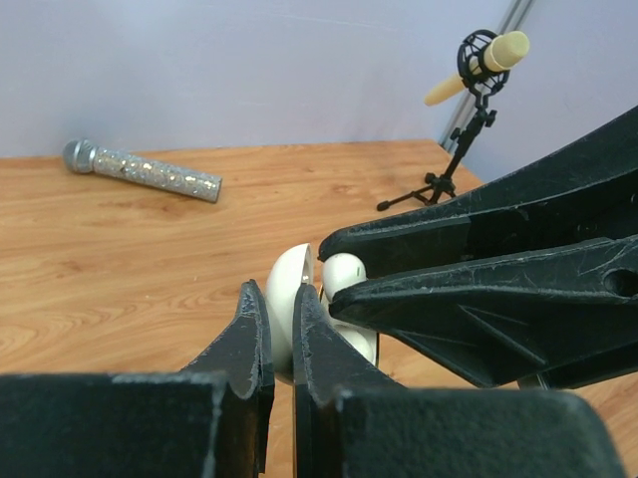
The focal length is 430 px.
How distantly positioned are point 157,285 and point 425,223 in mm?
439

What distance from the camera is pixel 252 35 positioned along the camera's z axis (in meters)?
0.666

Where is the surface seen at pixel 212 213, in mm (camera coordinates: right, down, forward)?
(-160, -38, 636)

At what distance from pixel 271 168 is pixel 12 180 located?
39.9 cm

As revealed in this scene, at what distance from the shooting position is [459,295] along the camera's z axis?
128 mm

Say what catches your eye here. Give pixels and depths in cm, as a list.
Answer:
- white charging case (286, 289): 13.1 cm

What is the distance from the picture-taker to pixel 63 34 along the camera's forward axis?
536 mm

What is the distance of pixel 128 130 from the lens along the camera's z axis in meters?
0.667

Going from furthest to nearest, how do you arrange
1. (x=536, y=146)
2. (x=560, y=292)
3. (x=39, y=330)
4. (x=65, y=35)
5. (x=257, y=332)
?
(x=536, y=146)
(x=65, y=35)
(x=39, y=330)
(x=560, y=292)
(x=257, y=332)

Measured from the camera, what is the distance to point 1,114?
55.8 centimetres

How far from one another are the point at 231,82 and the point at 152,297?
391 millimetres

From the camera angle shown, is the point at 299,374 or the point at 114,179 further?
the point at 114,179

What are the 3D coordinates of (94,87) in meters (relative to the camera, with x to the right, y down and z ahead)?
(-0.324, -0.219, 0.597)

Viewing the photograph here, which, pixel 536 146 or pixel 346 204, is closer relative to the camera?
pixel 346 204

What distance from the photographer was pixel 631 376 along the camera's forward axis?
0.632 metres

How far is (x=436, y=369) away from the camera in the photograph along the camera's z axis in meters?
0.539

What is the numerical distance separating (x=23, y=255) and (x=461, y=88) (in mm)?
711

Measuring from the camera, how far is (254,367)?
0.078 meters
